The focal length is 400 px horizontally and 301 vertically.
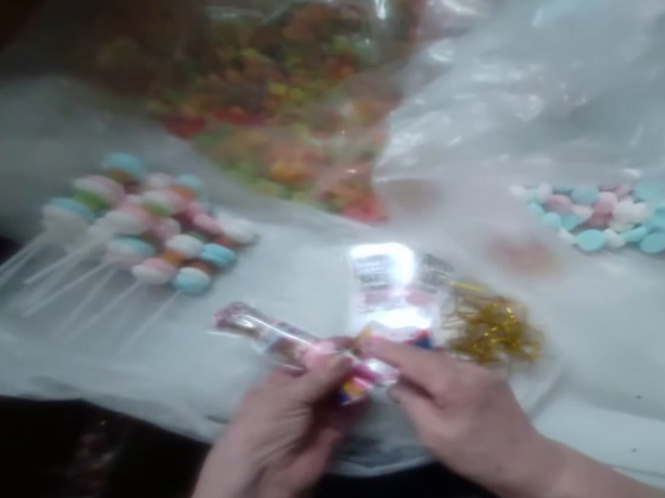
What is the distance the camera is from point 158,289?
410 mm

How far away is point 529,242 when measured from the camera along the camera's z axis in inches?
13.72

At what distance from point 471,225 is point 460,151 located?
0.190 m

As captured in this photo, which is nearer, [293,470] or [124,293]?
[293,470]

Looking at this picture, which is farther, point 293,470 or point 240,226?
point 240,226

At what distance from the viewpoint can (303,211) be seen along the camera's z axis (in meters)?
0.425

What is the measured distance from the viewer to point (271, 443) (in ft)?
0.734

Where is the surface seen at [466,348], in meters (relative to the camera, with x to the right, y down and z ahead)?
(0.112, 0.111, 0.314)

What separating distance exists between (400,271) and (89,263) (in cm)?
25.3

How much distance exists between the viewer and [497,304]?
0.308m

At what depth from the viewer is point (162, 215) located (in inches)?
15.94

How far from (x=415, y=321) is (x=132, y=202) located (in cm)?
27.5

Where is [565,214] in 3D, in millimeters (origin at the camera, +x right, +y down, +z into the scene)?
(222, -48, 352)

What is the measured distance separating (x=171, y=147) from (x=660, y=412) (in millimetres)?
568

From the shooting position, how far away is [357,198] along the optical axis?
1.360 ft

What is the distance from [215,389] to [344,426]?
0.331 feet

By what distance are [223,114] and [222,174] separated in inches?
5.43

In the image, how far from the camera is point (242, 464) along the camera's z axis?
0.217 metres

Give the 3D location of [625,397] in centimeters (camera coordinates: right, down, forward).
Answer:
(23.6, 15.9, 25.8)

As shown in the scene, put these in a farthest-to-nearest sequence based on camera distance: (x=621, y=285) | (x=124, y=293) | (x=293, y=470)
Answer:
(x=124, y=293) > (x=621, y=285) > (x=293, y=470)

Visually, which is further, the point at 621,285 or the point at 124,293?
the point at 124,293

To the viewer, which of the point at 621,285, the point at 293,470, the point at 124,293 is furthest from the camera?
the point at 124,293

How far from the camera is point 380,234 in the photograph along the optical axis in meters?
0.391
